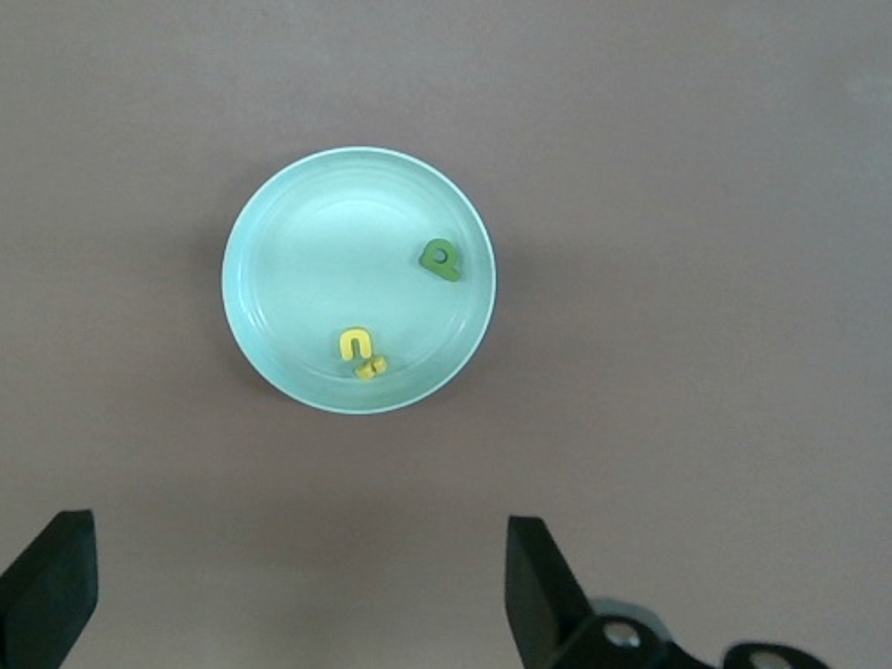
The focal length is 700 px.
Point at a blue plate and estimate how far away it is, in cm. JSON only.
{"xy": [326, 244], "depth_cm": 52.2}
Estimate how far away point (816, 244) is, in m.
0.53
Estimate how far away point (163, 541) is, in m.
0.57
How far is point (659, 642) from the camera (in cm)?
10.4
